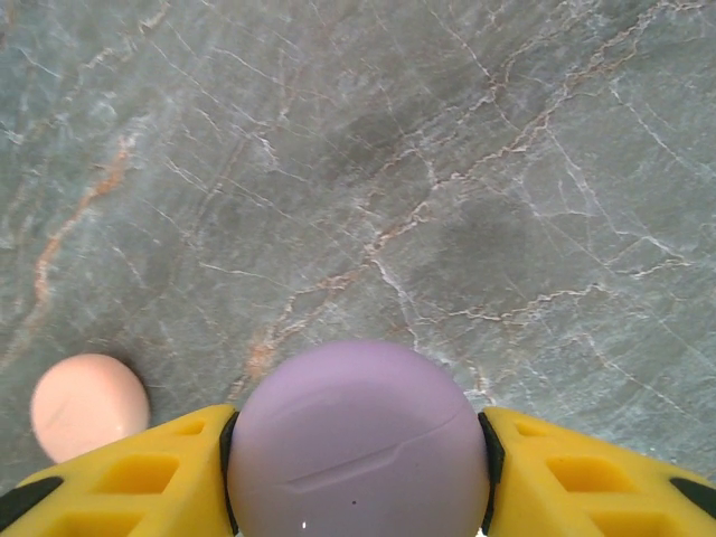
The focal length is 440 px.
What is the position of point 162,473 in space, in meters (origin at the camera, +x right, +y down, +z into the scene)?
(-0.032, 0.034, 0.070)

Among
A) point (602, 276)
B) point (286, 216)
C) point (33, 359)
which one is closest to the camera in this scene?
point (602, 276)

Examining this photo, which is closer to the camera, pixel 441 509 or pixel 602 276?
pixel 441 509

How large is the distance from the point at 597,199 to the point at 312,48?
4.35 inches

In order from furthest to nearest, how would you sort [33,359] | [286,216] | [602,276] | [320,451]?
1. [33,359]
2. [286,216]
3. [602,276]
4. [320,451]

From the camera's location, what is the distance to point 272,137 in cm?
16.4

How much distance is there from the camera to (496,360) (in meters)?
0.149

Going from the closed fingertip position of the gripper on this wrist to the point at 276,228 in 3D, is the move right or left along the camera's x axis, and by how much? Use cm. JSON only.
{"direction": "left", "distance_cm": 3.3}

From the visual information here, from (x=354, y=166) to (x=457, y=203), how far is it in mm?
39

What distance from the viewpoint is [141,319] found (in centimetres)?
18.6

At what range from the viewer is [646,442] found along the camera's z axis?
0.454 feet

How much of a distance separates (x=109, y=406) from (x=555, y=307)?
17.0 cm

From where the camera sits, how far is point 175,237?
17.8 centimetres

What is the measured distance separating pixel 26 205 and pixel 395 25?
0.180 m

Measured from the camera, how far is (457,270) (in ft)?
0.491

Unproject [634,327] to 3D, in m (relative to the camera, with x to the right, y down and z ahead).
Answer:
(0.086, 0.020, 0.137)

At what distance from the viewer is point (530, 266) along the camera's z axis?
14.3 centimetres

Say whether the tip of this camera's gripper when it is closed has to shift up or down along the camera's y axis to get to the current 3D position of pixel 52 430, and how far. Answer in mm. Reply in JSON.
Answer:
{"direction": "down", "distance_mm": 32}

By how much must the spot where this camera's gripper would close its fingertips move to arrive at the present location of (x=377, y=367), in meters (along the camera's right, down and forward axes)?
(0.002, -0.017, -0.017)

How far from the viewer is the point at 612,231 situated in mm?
136

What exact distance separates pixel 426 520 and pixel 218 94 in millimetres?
159

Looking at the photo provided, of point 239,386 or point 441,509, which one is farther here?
point 239,386

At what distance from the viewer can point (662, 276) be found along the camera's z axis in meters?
0.134

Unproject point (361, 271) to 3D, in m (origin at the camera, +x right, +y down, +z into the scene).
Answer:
(0.000, 0.002, 0.159)

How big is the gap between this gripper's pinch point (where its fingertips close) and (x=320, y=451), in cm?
2.3

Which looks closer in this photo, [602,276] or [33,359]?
[602,276]

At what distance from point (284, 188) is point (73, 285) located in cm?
11.1
